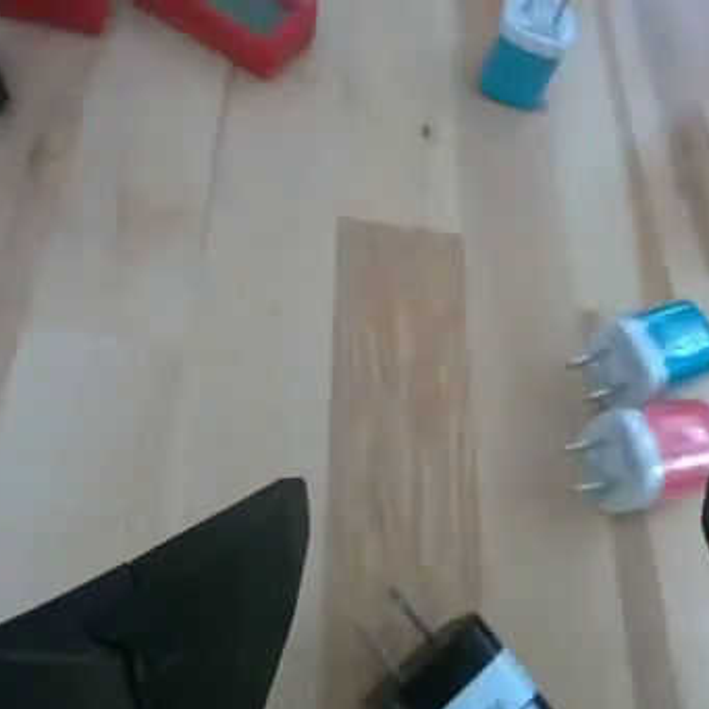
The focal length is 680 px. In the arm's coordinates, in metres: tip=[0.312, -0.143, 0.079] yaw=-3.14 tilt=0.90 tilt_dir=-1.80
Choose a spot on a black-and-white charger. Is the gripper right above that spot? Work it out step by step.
Black-and-white charger: pixel (470, 695)
Going straight down, the gripper lands at: (398, 606)
Gap right in the image ≈ 0.010 m
Gap up in the image ≈ -0.025 m
Image right, in the arm's axes = (cos(yaw), sin(yaw)) = (cos(-3.14), sin(-3.14)) = (-1.000, -0.002)
Image up, in the arm's axes = (-sin(yaw), cos(yaw)) = (0.002, -1.000)
Move = gap right · image right + gap up · image up = 0.010 · (-1.000, -0.002) + (-0.025) · (0.002, -1.000) = (-0.010, 0.025) m
Goal = tip + move = (0.312, -0.143) + (-0.010, 0.025) = (0.302, -0.118) m
Distance to move = √((-0.010)² + 0.025²) = 0.027 m
Lined up (within 0.02 m)? 0.027 ≥ 0.02, so no
